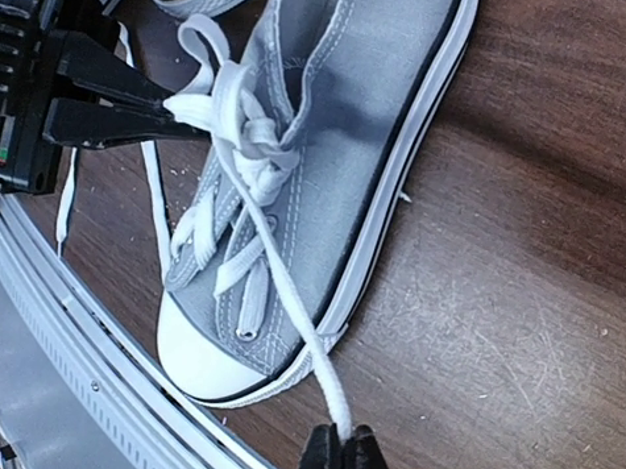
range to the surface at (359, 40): 5.7 inches
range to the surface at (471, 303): 6.9 inches
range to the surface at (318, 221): 6.7 inches
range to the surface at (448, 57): 5.8 inches
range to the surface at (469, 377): 7.0 inches
